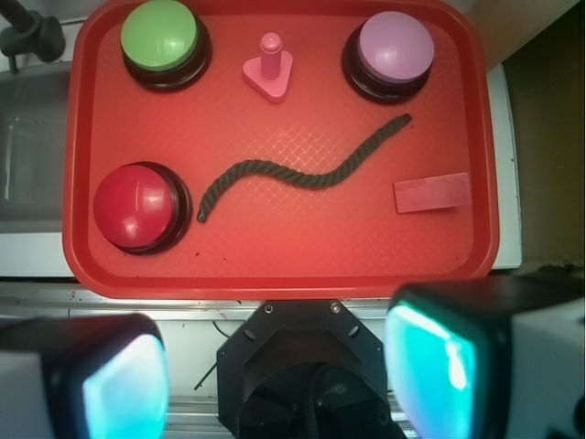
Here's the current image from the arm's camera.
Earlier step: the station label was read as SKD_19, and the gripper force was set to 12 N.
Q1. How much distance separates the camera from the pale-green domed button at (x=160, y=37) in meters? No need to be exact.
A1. 0.26 metres

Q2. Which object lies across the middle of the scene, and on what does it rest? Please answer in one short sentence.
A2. A dark, twisted piece of rope rests on the red tray.

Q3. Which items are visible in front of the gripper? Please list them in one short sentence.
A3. There are a red tray, three domed buttons in green, purple and red, a pink peg with a triangular base, a dark piece of rope and a reddish-pink block.

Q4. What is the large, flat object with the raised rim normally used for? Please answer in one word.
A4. Carrying

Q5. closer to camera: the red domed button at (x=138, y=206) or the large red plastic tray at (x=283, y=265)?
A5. The red domed button

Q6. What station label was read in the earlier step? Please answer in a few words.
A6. SKD_19

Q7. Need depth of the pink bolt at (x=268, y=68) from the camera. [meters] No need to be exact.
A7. 0.27 metres

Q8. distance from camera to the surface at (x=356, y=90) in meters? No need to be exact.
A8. 0.29 metres

